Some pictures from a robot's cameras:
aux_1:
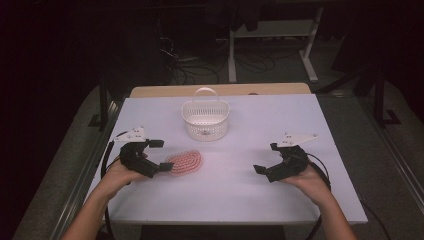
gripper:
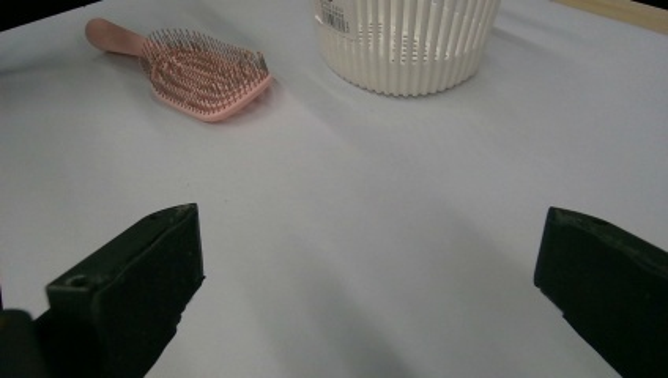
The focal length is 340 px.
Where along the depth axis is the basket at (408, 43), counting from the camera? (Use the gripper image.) The camera is 23.6 centimeters from the basket at (408, 43).
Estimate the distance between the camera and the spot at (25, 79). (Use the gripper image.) It's 33.7 centimeters away.
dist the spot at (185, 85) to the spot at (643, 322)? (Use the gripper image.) About 30.6 centimeters, straight-line.
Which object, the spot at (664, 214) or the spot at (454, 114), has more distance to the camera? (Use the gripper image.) The spot at (454, 114) is more distant.
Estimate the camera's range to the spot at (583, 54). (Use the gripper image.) Its depth is about 28.6 centimeters.
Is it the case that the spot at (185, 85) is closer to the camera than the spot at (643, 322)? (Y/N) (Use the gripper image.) N
